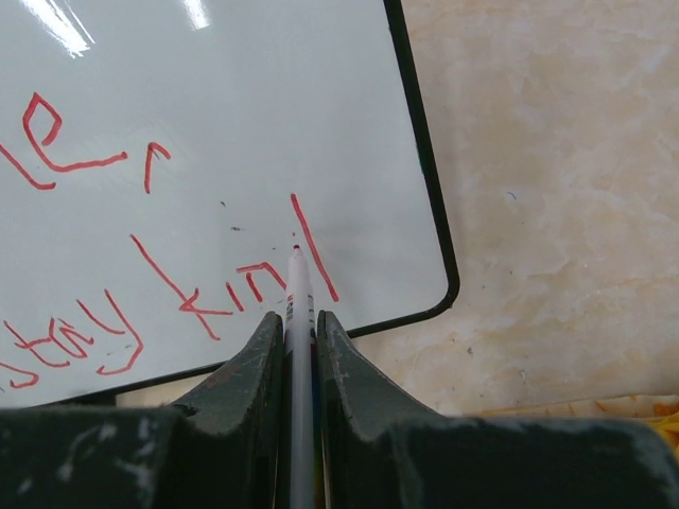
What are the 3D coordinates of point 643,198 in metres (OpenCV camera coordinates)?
(0.176, -0.032, 0.273)

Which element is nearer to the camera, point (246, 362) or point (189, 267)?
point (246, 362)

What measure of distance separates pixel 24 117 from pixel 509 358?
26.0 cm

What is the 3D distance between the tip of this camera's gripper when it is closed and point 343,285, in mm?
84

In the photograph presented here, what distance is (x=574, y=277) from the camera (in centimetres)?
26.5

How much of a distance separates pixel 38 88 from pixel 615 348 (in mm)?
298

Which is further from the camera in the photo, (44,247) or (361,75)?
(44,247)

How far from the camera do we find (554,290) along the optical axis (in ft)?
0.87

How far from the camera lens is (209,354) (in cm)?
25.4

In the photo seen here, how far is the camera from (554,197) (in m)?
0.28

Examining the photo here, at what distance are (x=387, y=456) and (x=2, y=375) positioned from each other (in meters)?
0.30

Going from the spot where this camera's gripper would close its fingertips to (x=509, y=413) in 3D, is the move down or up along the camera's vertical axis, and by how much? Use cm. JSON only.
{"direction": "down", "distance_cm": 6.3}

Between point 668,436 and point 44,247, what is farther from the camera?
point 44,247

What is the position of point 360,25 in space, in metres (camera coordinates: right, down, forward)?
(0.007, -0.082, 0.165)

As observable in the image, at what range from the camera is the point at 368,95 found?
0.589 feet

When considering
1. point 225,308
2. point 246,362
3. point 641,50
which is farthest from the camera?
point 641,50

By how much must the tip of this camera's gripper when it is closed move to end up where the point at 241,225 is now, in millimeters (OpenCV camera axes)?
(-34, -35, 60)

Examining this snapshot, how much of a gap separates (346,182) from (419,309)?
83 millimetres

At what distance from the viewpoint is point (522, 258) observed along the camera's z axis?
27.4 centimetres

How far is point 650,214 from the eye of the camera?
0.27m

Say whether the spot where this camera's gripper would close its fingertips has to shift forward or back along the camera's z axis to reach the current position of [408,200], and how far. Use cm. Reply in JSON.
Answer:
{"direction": "forward", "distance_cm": 5.8}

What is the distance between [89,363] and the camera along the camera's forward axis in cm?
25.3

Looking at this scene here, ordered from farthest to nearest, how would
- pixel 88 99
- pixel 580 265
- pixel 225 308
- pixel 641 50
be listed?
pixel 641 50, pixel 580 265, pixel 225 308, pixel 88 99

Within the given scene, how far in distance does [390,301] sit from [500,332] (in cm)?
7.1

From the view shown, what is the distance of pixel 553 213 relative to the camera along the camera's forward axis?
28.0 cm

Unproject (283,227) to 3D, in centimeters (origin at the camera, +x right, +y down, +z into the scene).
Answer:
(-2.6, -1.2, 21.1)

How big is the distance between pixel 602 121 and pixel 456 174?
3.70 inches
